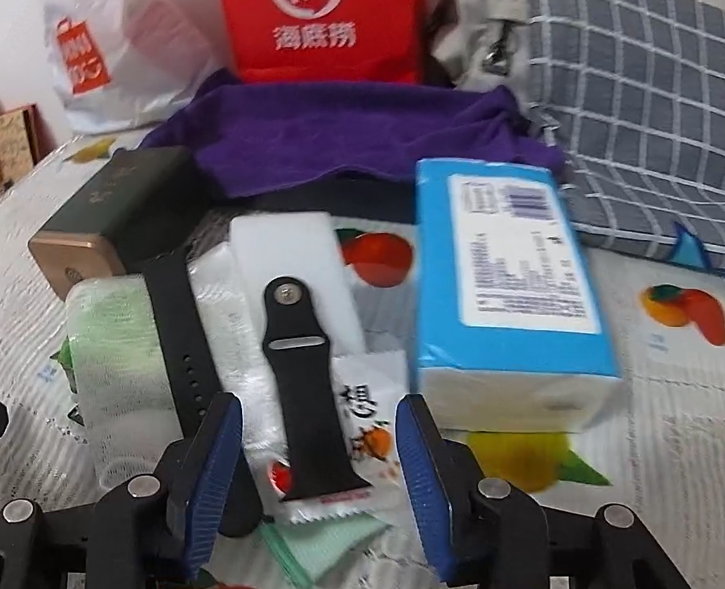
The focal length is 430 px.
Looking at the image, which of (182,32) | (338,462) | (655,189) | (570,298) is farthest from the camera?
(182,32)

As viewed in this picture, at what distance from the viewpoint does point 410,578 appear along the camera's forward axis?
151mm

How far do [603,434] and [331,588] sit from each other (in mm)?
152

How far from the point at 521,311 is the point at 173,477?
5.90 inches

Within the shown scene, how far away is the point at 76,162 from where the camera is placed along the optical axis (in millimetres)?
433

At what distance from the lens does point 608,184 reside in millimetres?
314

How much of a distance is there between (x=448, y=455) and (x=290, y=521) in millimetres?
84

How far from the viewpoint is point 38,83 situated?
2.030 feet

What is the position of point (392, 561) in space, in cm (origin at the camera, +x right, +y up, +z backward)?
(1.5, -11.1, -15.6)

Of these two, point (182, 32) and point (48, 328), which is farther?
point (182, 32)

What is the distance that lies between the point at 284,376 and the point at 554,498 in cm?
13.6

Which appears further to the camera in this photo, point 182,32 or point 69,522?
point 182,32

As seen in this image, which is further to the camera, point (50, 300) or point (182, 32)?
point (182, 32)

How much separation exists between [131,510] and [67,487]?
16.9cm

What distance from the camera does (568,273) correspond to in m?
0.192

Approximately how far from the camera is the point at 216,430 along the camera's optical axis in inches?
3.55

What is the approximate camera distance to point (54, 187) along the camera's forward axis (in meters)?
0.398

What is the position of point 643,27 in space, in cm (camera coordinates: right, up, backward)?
(28.9, 26.1, -30.0)

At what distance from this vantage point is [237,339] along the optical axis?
0.569 ft

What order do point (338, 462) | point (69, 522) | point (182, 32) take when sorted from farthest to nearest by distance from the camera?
point (182, 32) > point (338, 462) > point (69, 522)

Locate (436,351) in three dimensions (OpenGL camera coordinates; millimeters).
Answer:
(29, -22, -167)

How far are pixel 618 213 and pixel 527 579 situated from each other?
0.979 feet

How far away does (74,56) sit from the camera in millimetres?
382
